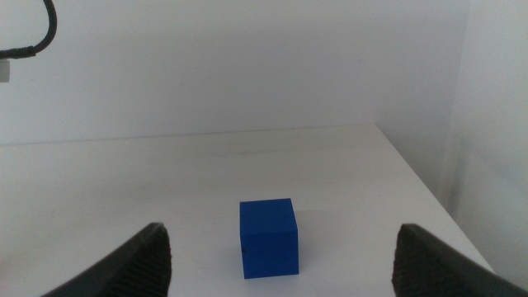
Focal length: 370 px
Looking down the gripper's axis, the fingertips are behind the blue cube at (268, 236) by 16.9 cm.
